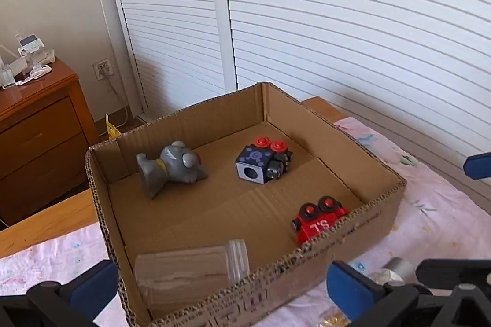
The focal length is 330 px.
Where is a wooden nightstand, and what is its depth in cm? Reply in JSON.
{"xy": [27, 147], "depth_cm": 94.0}
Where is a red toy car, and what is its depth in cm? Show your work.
Location: (318, 217)
Edge pixels: (294, 229), (339, 202)
Apparent span = √((339 − 294)² + (229 − 202)²) = 52 px
Physical span ≈ 4.9 cm
Distance from the camera = focal length × physical span ÷ apparent span = 330 × 4.9 ÷ 52 = 31.1 cm
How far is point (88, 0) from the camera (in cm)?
115.1
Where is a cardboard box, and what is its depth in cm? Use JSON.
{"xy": [217, 209], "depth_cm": 34.6}
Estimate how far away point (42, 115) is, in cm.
92.2
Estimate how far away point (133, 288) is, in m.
0.234
